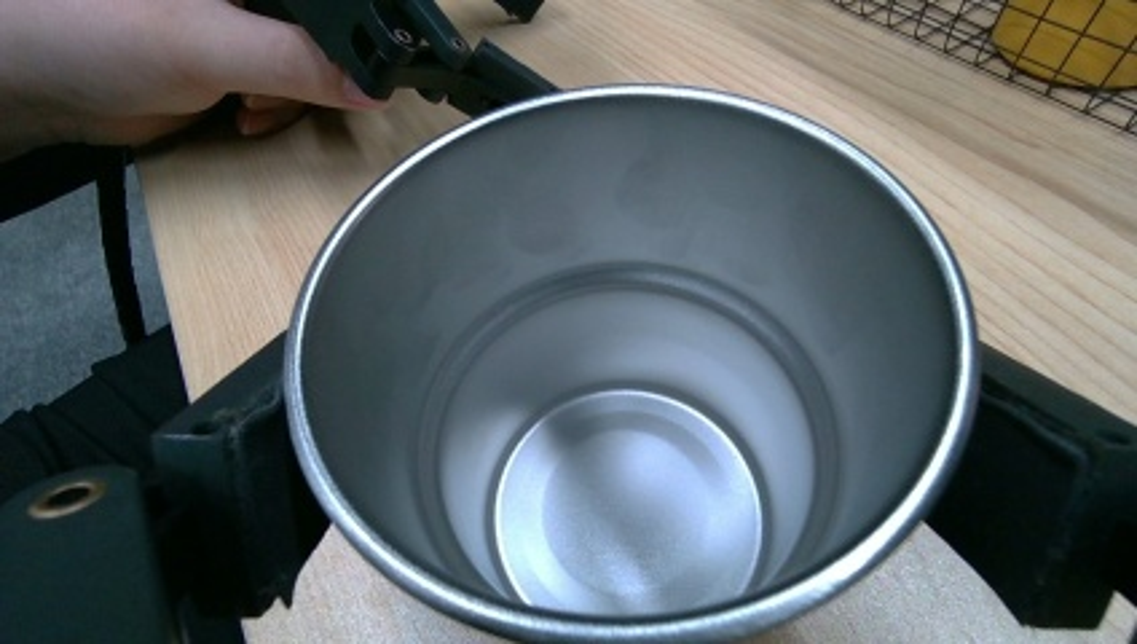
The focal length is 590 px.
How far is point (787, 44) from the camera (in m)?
0.24
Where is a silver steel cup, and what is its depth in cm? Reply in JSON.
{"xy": [628, 368], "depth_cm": 10.6}
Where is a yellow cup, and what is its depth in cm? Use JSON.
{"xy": [1063, 38], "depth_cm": 19.6}
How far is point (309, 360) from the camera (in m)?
0.07
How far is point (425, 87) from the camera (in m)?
0.18
